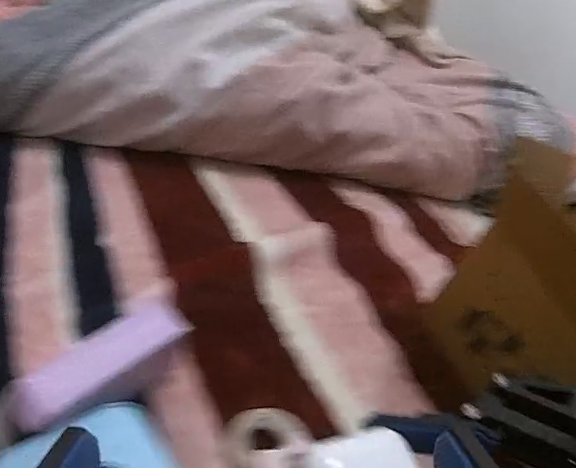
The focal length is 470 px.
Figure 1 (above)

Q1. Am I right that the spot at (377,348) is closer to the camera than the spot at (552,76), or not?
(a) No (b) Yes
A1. (b) Yes

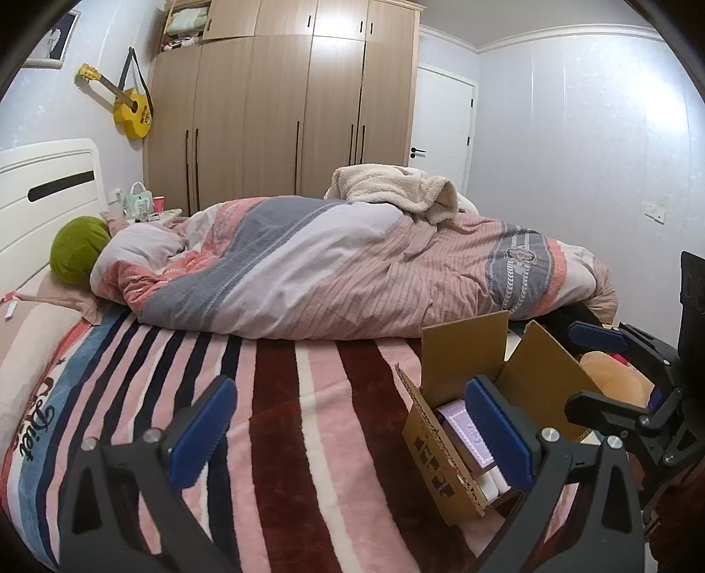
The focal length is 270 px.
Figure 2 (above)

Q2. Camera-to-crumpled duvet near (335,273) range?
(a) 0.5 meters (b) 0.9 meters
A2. (a) 0.5 meters

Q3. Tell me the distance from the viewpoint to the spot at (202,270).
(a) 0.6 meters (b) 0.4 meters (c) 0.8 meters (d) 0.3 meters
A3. (a) 0.6 meters

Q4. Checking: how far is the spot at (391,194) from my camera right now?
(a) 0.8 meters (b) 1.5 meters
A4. (a) 0.8 meters

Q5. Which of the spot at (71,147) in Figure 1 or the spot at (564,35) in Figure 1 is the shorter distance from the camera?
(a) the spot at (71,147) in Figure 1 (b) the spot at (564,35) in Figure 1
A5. (a) the spot at (71,147) in Figure 1

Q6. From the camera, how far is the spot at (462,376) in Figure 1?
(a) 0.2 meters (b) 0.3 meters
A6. (b) 0.3 meters

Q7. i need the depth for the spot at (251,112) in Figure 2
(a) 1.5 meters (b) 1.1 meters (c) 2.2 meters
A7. (a) 1.5 meters

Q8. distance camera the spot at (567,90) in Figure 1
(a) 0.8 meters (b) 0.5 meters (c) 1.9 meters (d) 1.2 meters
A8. (c) 1.9 meters

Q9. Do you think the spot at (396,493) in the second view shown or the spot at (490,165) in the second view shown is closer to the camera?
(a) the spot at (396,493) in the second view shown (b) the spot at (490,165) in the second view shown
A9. (a) the spot at (396,493) in the second view shown

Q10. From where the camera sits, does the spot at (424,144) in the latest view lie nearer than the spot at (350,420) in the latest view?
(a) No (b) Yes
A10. (a) No

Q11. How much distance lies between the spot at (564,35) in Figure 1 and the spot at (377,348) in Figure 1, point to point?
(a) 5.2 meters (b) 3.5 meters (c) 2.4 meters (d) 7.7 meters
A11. (c) 2.4 meters

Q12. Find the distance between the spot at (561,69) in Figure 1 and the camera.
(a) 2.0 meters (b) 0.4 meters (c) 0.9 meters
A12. (a) 2.0 meters

